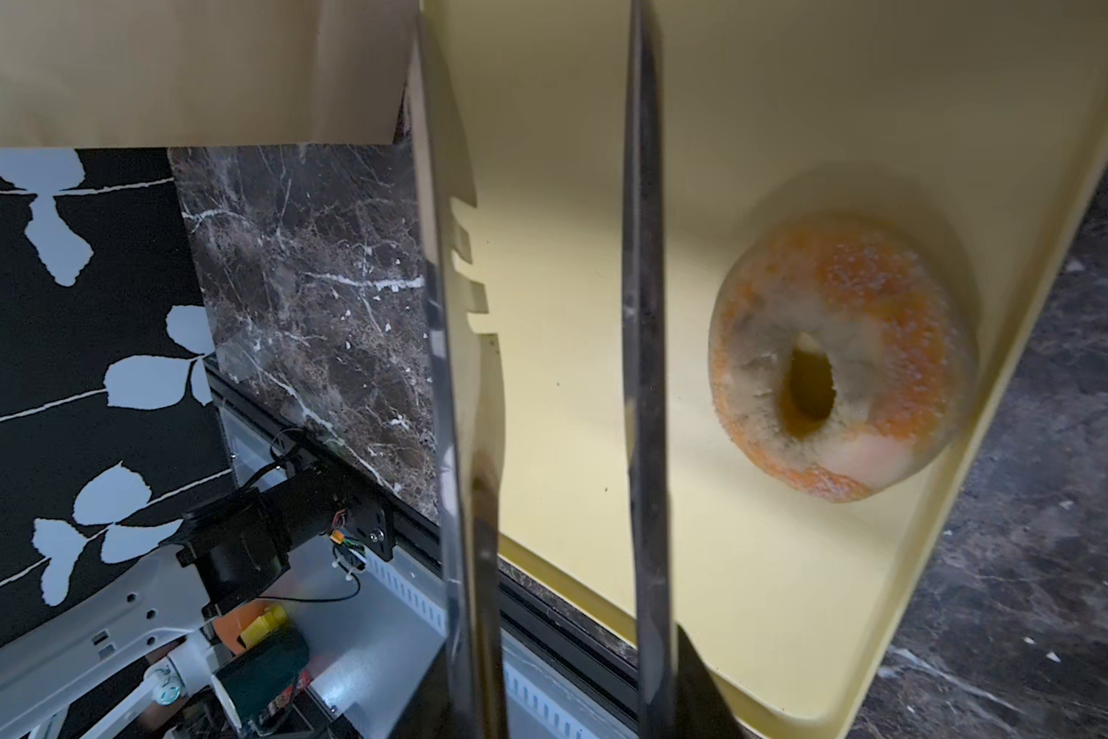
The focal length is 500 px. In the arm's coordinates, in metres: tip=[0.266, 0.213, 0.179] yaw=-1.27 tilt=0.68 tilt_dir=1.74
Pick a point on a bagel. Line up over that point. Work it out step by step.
Bagel: pixel (844, 359)
Spot straight below the gripper: (776, 395)
Error right in the image ≈ 0.020 m
Error up in the image ≈ 0.020 m
Image right, in the arm's axes = (cos(yaw), sin(yaw)) = (cos(-1.27), sin(-1.27)) = (0.296, -0.955)
Image up, in the arm's axes = (-sin(yaw), cos(yaw)) = (0.955, 0.296)
Move = error right × image right + error up × image up = 0.020 × (0.296, -0.955) + 0.020 × (0.955, 0.296) = (0.025, -0.013) m
Goal = tip + move = (0.266, 0.213) + (0.025, -0.013) = (0.291, 0.200) m
Length of the move = √(0.025² + (-0.013)²) = 0.028 m
Lined up before the move (within 0.02 m)? 0.028 ≥ 0.02, so no
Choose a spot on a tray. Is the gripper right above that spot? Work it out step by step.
Tray: pixel (737, 92)
Spot straight below the gripper: (776, 395)
Error right in the image ≈ -0.039 m
Error up in the image ≈ 0.100 m
Image right, in the arm's axes = (cos(yaw), sin(yaw)) = (cos(-1.27), sin(-1.27)) = (0.296, -0.955)
Image up, in the arm's axes = (-sin(yaw), cos(yaw)) = (0.955, 0.296)
Move = error right × image right + error up × image up = -0.039 × (0.296, -0.955) + 0.100 × (0.955, 0.296) = (0.084, 0.067) m
Goal = tip + move = (0.266, 0.213) + (0.084, 0.067) = (0.350, 0.280) m
Length of the move = √(0.084² + 0.067²) = 0.107 m
Lined up (within 0.02 m)? 0.107 ≥ 0.02, so no
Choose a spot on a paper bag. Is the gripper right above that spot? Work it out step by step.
Paper bag: pixel (125, 15)
Spot straight below the gripper: (776, 395)
Error right in the image ≈ -0.232 m
Error up in the image ≈ 0.125 m
Image right, in the arm's axes = (cos(yaw), sin(yaw)) = (cos(-1.27), sin(-1.27)) = (0.296, -0.955)
Image up, in the arm's axes = (-sin(yaw), cos(yaw)) = (0.955, 0.296)
Move = error right × image right + error up × image up = -0.232 × (0.296, -0.955) + 0.125 × (0.955, 0.296) = (0.051, 0.259) m
Goal = tip + move = (0.266, 0.213) + (0.051, 0.259) = (0.317, 0.472) m
Length of the move = √(0.051² + 0.259²) = 0.264 m
Lined up (within 0.02 m)? 0.264 ≥ 0.02, so no
